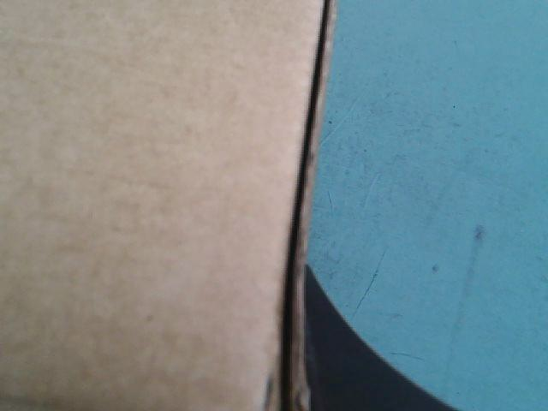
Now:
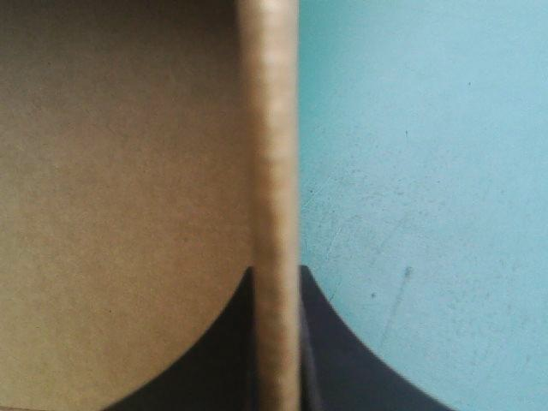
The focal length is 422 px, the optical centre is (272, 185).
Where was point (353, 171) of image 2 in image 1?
[388, 94]
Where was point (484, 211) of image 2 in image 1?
out of view
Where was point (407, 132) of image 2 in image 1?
[456, 42]
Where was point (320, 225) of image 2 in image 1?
[348, 171]
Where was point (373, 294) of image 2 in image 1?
[435, 268]
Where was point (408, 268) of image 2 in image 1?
[479, 228]
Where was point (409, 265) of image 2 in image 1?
[480, 224]
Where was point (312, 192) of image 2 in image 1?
[332, 123]
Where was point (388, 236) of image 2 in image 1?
[446, 184]
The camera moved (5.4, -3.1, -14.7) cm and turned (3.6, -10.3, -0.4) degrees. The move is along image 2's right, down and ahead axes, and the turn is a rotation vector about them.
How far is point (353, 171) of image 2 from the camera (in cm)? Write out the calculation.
Match in image 1: (388, 94)
Lens distortion: small
Corrected for the turn = (388, 94) rotated by (-3.6, 10.3, 0.4) degrees = (473, 117)
Disparity in x = 473 - 353 = 120 px
Pixels from centre = 473 - 272 = 201 px
Depth = (focal length · move right - pixels from centre · move ahead) / disparity = (422 · 5.4 - 201 · (-14.7)) / 120 = (2278.8 - (-2954.7)) / 120 = 5233.5 / 120 = 43.6 cm
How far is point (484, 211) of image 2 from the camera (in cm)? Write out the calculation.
Match in image 1: out of view, so can't triangulate
Depth by eye ≈ 39.9 cm
